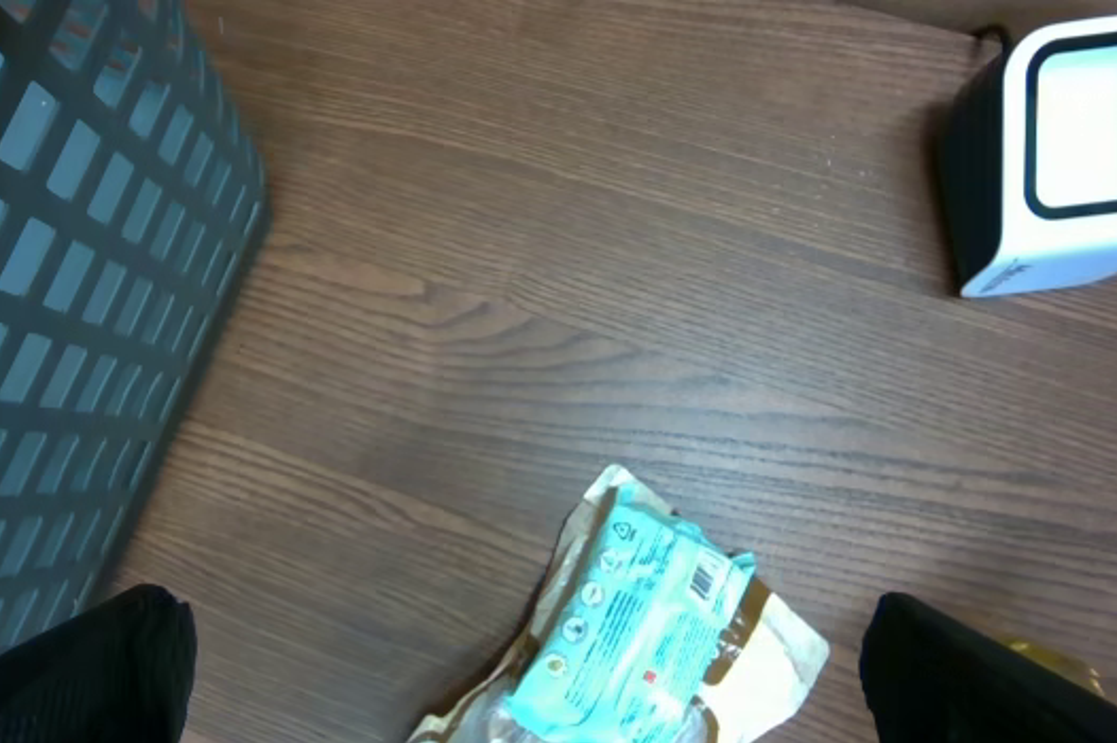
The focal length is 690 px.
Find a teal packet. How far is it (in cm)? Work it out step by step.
Location: (608, 686)
Endpoints: (566, 599), (703, 671)
Apparent size = √((703 - 566)² + (671 - 599)²) = 155 px
Actual size ≈ 7.4 cm
Distance from the camera = focal length · actual size / apparent size = 690 · 7.4 / 155 = 32.9 cm
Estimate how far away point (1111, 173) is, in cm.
33.5
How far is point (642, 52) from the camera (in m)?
0.433
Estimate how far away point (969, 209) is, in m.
0.376
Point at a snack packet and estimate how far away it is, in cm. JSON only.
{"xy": [665, 659], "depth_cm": 33.2}
